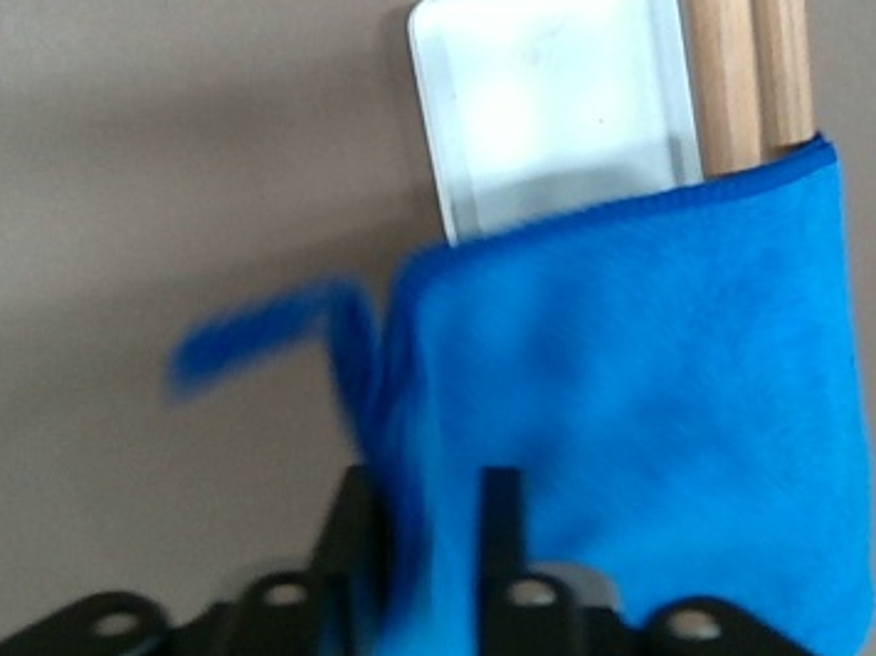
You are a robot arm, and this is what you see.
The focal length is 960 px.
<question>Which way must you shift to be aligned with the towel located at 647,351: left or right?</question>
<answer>right</answer>
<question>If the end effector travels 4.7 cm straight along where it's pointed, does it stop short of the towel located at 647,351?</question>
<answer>no</answer>
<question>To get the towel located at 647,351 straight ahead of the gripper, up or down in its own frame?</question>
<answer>up</answer>
